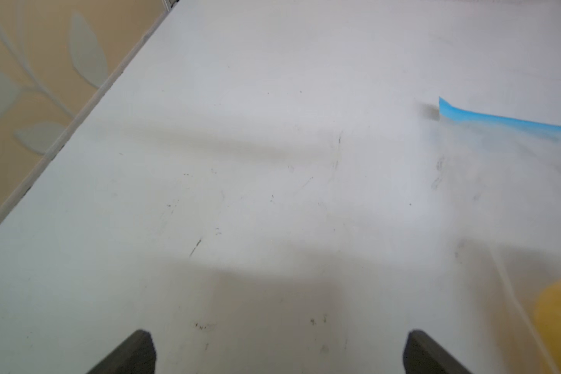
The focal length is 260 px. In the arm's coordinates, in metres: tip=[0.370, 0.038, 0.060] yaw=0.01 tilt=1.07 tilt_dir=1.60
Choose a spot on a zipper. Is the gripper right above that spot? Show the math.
Zipper: at (535, 124)
Going straight down, the gripper lands at: (281, 360)
Error right in the picture: about 0.194 m
Error up in the picture: about 0.139 m
Picture right, in the arm's axes = (cos(yaw), sin(yaw)) = (cos(0.01), sin(0.01)) = (1.000, 0.010)
Picture up, in the arm's axes = (-sin(yaw), cos(yaw)) = (-0.010, 1.000)
Move = error right * picture right + error up * picture up = 0.194 * (1.000, 0.010) + 0.139 * (-0.010, 1.000) = (0.193, 0.141) m
Goal = tip + move = (0.370, 0.038) + (0.193, 0.141) = (0.563, 0.179) m
Length of the move = sqrt(0.193^2 + 0.141^2) = 0.239 m
Lined up (within 0.02 m)? 0.239 >= 0.02, so no
